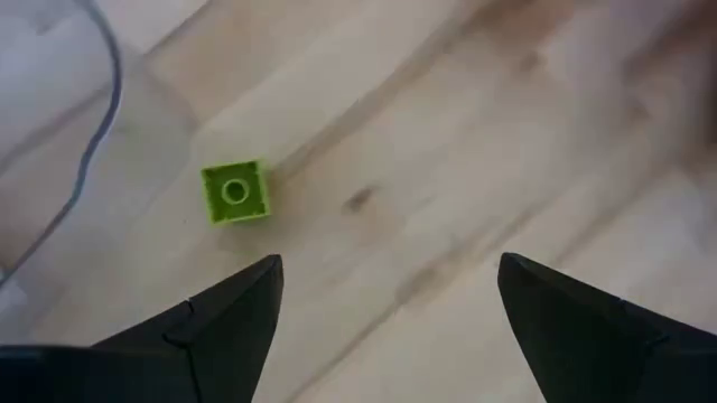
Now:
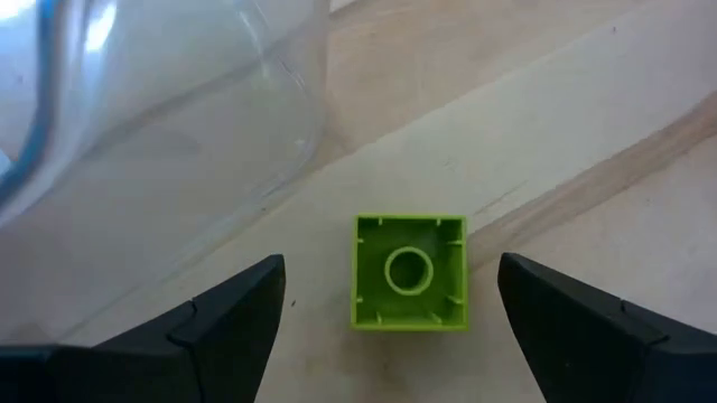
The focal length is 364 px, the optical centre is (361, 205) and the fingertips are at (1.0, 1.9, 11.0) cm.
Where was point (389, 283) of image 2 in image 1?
[225, 200]
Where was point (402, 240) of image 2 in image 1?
[229, 176]
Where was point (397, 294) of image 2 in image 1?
[230, 204]
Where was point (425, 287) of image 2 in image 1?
[245, 198]
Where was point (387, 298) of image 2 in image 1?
[227, 207]
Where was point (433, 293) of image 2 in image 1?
[251, 201]
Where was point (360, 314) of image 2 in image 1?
[215, 217]
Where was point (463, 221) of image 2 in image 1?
[257, 162]
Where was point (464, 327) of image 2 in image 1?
[270, 214]
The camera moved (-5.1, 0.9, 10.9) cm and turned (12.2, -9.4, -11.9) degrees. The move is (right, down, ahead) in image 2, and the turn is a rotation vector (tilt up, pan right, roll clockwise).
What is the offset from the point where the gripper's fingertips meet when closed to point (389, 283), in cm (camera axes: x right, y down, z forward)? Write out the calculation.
Same point in image 1: (225, 200)
Lens distortion: small
Without the rotation = (225, 200) rotated by (-12.2, 9.4, 11.9) degrees = (284, 255)
Disparity in x = 284 - 389 = -105 px
Pixels from centre = 284 - 361 = -77 px
Depth = (focal length · move right - pixels from centre · move ahead) / disparity = (364 · (-5.1) - (-77) · 10.9) / (-105) = (-1856.4 - (-839.3)) / (-105) = -1017.1 / (-105) = 9.7 cm
Right of the camera = (x - centre x) · depth / focal length = (389 - 361) · 9.7 / 364 = 0.7 cm
Down from the camera = (y - centre y) · depth / focal length = (283 - 205) · 9.7 / 364 = 2.1 cm
Offset = (right, down, depth) - fingertips = (0.7, 2.1, 9.7) - (1.0, 1.9, 11.0) = (-0.3, 0.2, -1.3) cm
Between the fingers? yes
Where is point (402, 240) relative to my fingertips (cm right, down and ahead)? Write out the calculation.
Same point in image 1: (229, 176)
Lens distortion: small
Without the rotation = (229, 176) rotated by (-12.2, 9.4, 11.9) degrees = (294, 234)
Disparity in x = 294 - 402 = -108 px
Pixels from centre = 294 - 361 = -67 px
Depth = (focal length · move right - pixels from centre · move ahead) / disparity = (364 · (-5.1) - (-67) · 10.9) / (-108) = (-1856.4 - (-730.3)) / (-108) = -1126.1 / (-108) = 10.4 cm
Right of the camera = (x - centre x) · depth / focal length = (402 - 361) · 10.4 / 364 = 1.2 cm
Down from the camera = (y - centre y) · depth / focal length = (240 - 205) · 10.4 / 364 = 1.0 cm
Offset = (right, down, depth) - fingertips = (1.2, 1.0, 10.4) - (1.0, 1.9, 11.0) = (0.2, -0.9, -0.6) cm
Between the fingers? yes
